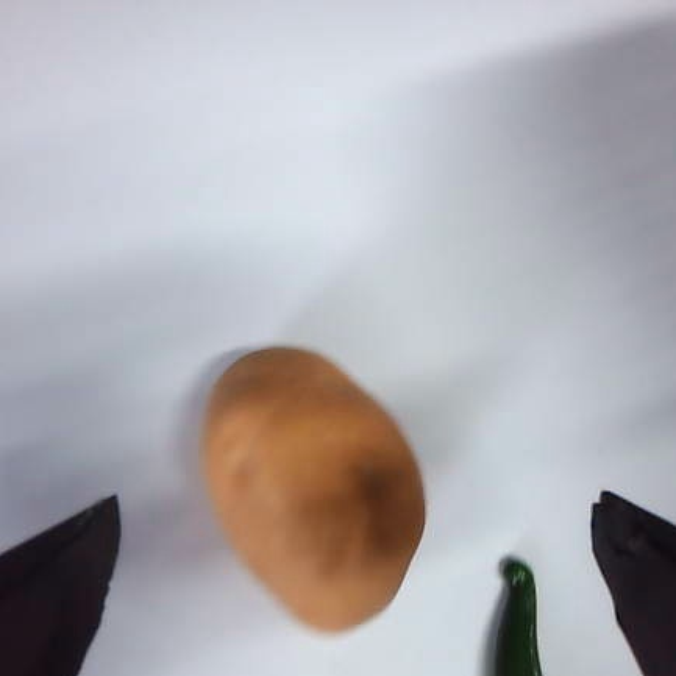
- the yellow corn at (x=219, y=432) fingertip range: No yellow corn in view.
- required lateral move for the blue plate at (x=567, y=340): No blue plate in this image.
